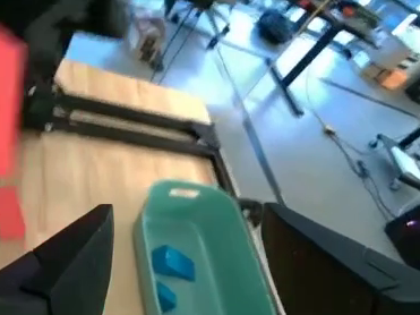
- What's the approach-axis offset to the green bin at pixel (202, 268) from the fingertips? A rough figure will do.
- Only counting the approach direction, the green bin at pixel (202, 268) is forward of the fingertip plane by 0.34 m.
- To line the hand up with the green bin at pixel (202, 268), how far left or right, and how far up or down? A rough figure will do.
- Lining the jaws up with the green bin at pixel (202, 268) requires a translation of 0.05 m to the right and 0.28 m down.
